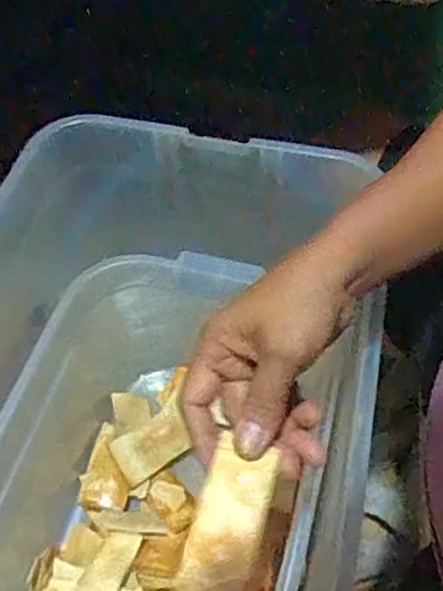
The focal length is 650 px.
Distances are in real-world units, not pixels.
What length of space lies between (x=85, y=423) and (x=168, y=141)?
0.974ft

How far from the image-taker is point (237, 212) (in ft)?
2.20

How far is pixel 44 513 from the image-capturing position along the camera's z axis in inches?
25.17

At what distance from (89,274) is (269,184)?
19.1 cm

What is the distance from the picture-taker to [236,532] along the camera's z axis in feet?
1.09

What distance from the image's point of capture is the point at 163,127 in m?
0.60

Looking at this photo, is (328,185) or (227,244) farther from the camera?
(227,244)

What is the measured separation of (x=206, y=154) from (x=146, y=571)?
372mm

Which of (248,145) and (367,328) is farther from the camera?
(248,145)

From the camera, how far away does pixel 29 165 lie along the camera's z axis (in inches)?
22.96

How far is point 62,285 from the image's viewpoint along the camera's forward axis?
66.8 cm

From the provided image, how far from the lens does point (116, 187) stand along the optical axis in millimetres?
649

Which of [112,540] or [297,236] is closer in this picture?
[112,540]

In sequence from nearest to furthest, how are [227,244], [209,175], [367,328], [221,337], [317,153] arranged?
[221,337] → [367,328] → [317,153] → [209,175] → [227,244]

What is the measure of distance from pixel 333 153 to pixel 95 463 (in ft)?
1.22

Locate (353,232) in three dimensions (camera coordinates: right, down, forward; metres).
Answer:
(0.076, -0.036, 0.363)

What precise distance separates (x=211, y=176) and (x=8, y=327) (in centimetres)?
23.6

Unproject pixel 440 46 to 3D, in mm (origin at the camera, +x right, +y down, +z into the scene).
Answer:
(227, -258, 642)

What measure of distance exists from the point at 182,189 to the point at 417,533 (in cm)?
39.4

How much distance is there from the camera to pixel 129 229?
690mm

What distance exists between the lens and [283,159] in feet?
1.94

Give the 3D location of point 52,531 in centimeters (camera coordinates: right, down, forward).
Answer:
(-15.5, 21.8, 63.6)

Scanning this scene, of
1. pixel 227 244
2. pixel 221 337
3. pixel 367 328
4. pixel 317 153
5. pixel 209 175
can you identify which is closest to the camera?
pixel 221 337
